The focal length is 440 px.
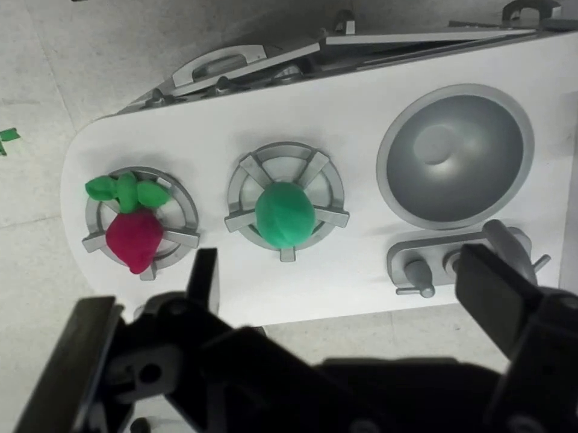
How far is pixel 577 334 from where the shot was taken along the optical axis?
0.331 feet

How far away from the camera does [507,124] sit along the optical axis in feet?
1.548

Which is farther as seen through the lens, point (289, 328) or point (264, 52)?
point (289, 328)

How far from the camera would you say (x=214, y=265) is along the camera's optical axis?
0.140m

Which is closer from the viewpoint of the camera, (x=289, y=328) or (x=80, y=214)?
(x=80, y=214)

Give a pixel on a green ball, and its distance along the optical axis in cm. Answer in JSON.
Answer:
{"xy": [286, 215], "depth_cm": 44.1}

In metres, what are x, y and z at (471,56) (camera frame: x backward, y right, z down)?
(-0.439, 0.176, -0.155)

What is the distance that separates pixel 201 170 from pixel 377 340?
0.816m

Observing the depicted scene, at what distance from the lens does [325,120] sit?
0.465m

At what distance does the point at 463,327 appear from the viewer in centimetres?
112.1

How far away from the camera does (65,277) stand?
3.400 ft

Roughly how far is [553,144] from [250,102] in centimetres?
31.9

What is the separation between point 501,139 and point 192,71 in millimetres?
364

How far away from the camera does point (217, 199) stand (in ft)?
1.640

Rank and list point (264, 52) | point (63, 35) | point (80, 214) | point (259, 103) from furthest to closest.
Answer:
1. point (63, 35)
2. point (264, 52)
3. point (80, 214)
4. point (259, 103)

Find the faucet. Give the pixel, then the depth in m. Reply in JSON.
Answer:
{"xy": [436, 255], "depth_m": 0.518}

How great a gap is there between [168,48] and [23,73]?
0.296m

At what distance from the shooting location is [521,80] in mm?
451

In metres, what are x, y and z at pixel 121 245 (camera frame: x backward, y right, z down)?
(-0.459, -0.178, 0.030)
